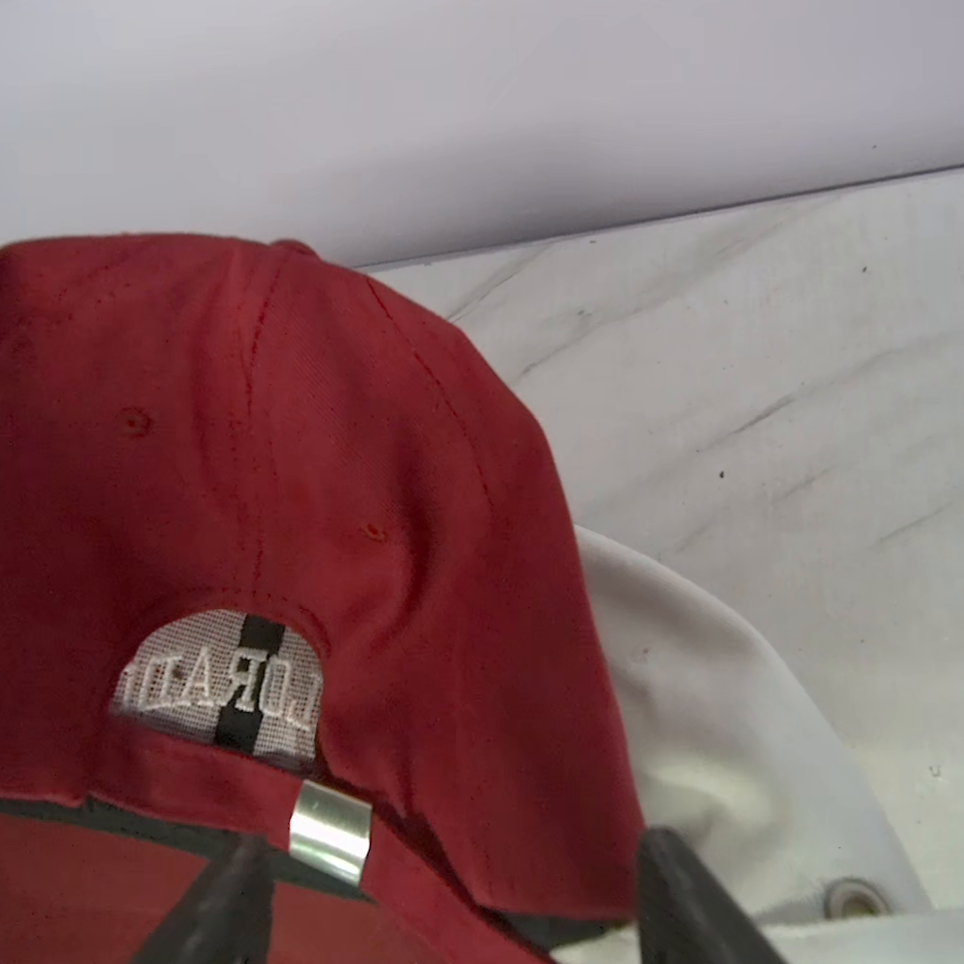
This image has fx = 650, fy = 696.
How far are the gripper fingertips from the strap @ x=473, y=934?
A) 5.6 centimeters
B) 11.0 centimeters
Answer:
A)
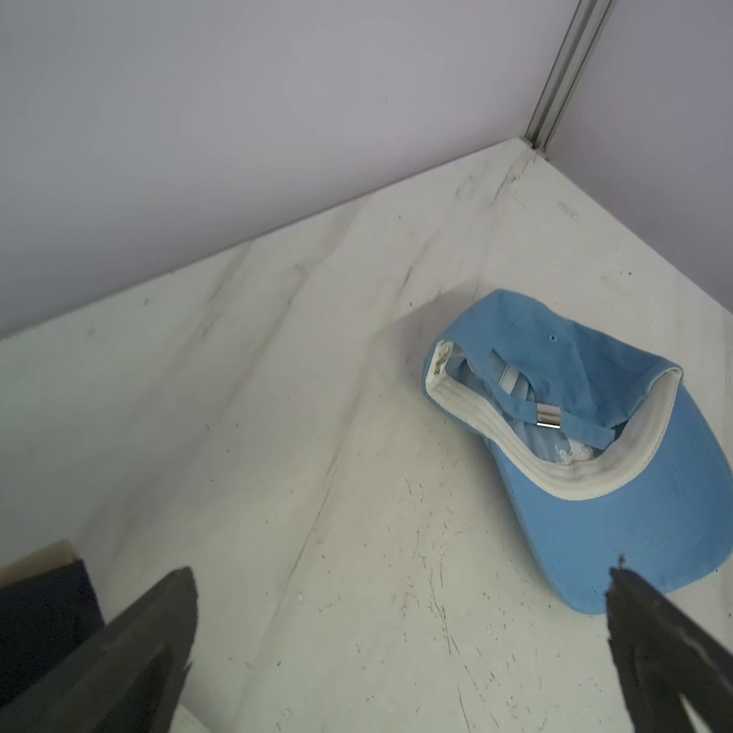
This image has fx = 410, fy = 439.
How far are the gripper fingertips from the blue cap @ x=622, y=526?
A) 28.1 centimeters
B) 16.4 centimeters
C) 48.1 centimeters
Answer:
A)
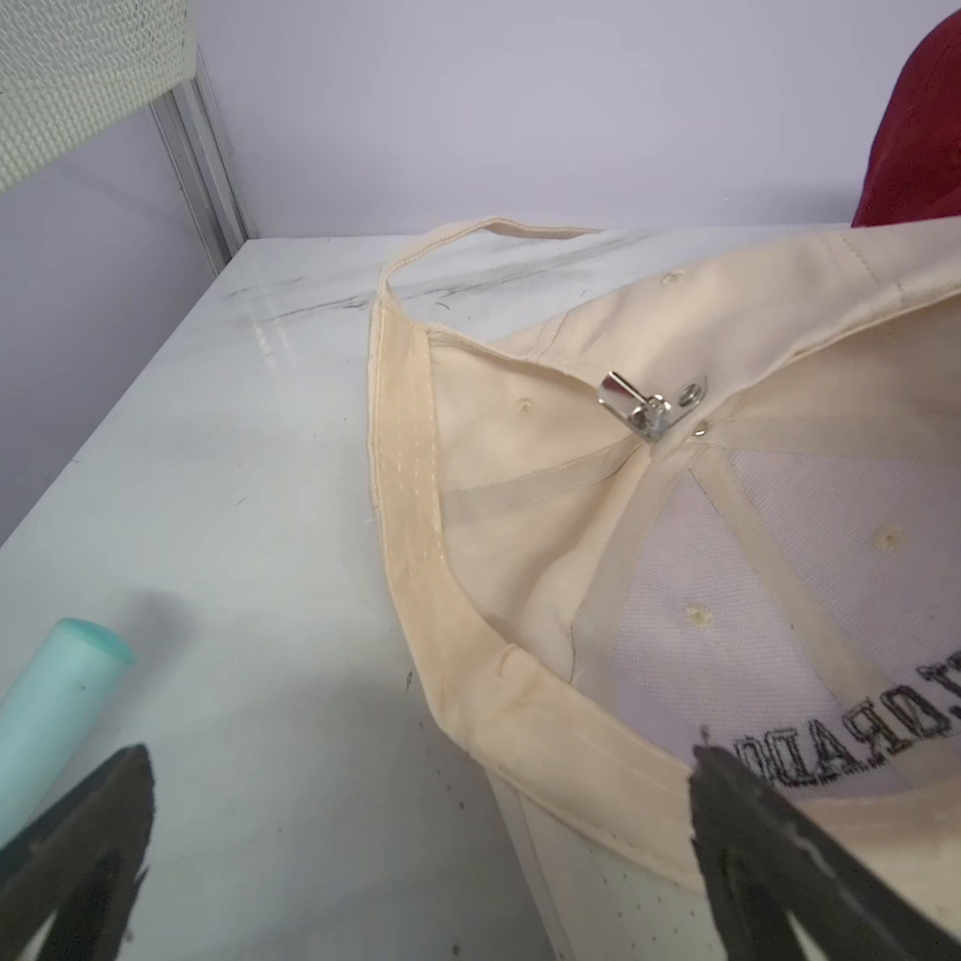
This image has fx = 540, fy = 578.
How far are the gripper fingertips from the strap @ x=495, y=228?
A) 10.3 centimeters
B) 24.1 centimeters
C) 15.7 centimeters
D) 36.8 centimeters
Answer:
D)
